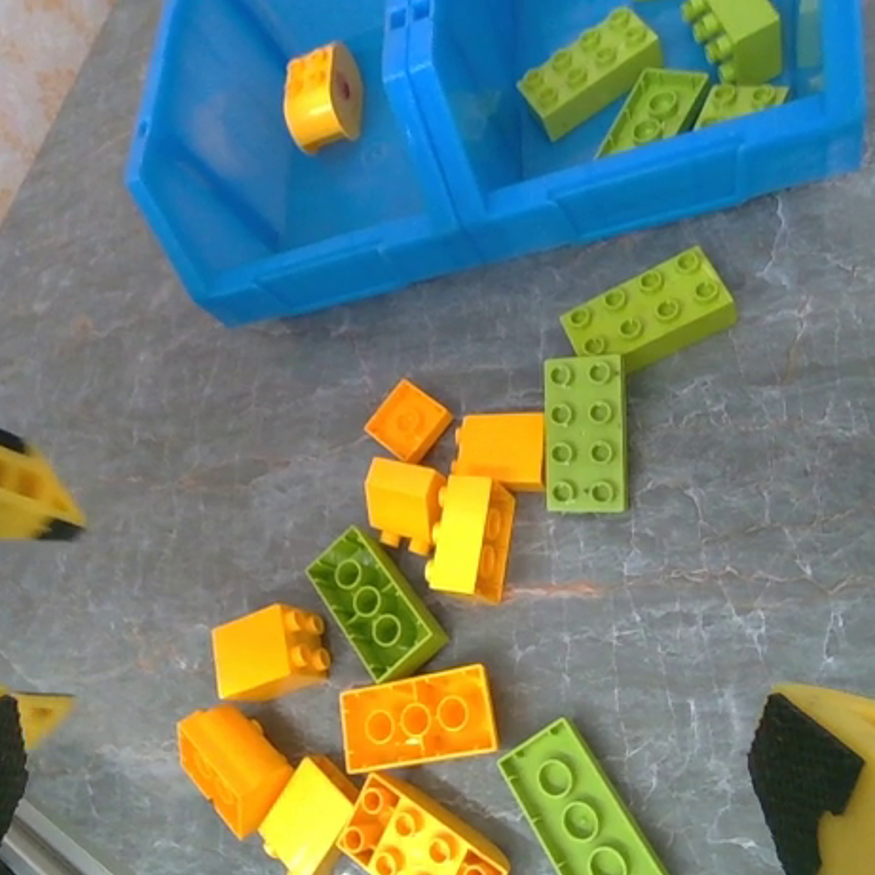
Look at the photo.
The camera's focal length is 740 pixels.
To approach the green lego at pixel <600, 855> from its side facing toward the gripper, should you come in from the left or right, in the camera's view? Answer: left
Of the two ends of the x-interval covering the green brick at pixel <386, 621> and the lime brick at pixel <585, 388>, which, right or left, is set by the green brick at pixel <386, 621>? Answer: left
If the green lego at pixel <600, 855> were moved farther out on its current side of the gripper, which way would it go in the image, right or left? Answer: right
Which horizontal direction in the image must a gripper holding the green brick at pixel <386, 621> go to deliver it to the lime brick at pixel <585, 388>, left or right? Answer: right
